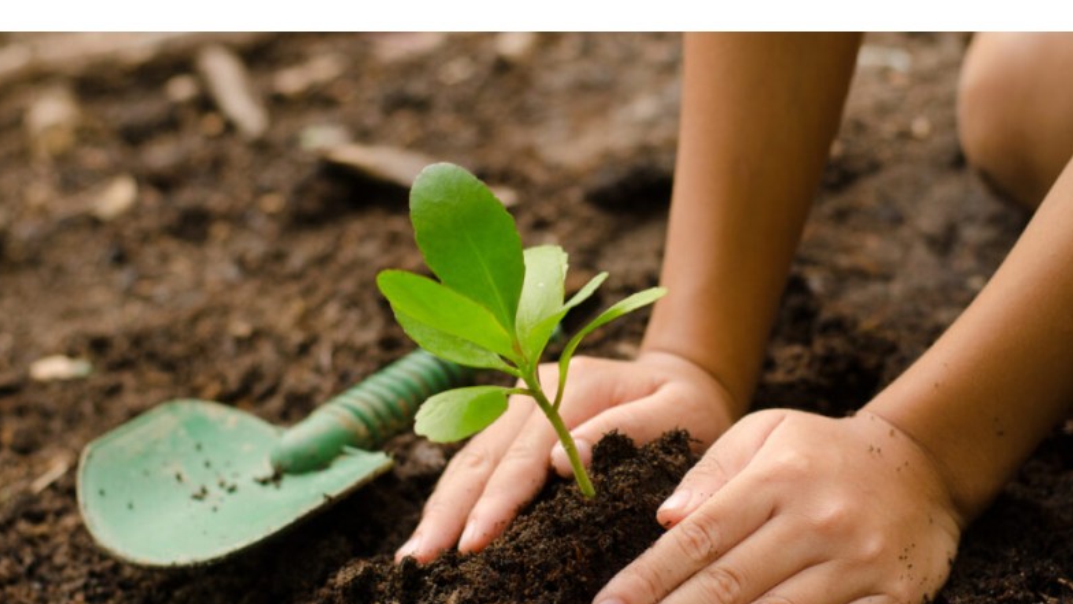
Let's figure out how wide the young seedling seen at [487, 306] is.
12.7 centimeters.
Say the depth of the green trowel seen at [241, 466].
78.4 centimeters.
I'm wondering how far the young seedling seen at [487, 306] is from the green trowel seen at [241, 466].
21.7 centimeters.
